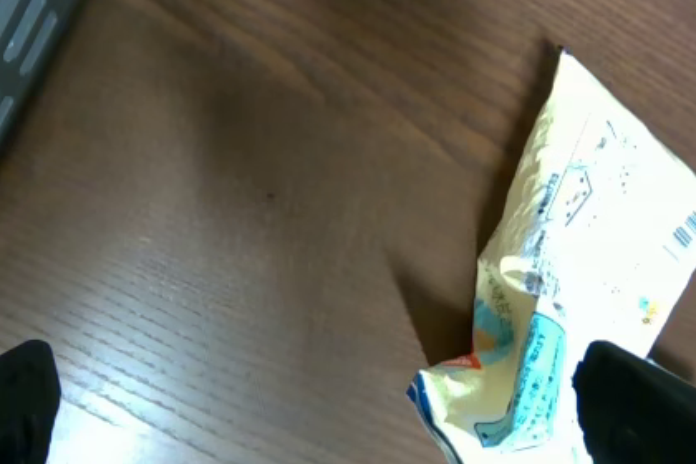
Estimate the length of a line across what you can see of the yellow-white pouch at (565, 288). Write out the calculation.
Real span ~ 9.8 cm
Edge pixels: (484, 251), (659, 331)
Apparent span = sqrt((659 - 484)**2 + (331 - 251)**2) = 192 px
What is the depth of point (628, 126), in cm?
25.0
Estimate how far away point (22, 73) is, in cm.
20.0
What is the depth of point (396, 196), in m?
0.28
